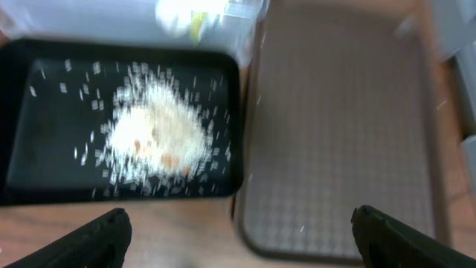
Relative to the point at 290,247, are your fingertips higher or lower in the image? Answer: Higher
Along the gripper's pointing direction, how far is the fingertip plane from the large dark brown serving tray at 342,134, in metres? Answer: 0.244 metres
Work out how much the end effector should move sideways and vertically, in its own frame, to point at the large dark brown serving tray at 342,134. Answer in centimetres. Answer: 14.9 centimetres right, 8.2 centimetres down
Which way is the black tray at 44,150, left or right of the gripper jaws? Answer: Left
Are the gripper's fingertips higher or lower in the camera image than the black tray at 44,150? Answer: Lower
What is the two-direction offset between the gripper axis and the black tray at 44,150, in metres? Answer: 0.225 metres left, 0.066 metres down
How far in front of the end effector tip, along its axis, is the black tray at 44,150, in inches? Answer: 6.6 inches
